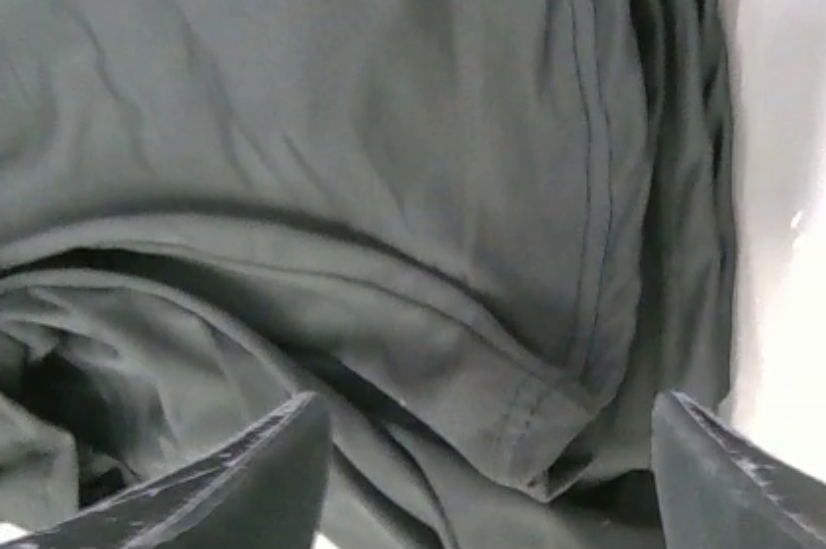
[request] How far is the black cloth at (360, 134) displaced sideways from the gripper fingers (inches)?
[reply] 1.4 inches to the left.
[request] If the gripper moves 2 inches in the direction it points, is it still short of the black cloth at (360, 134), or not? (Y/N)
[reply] Y.
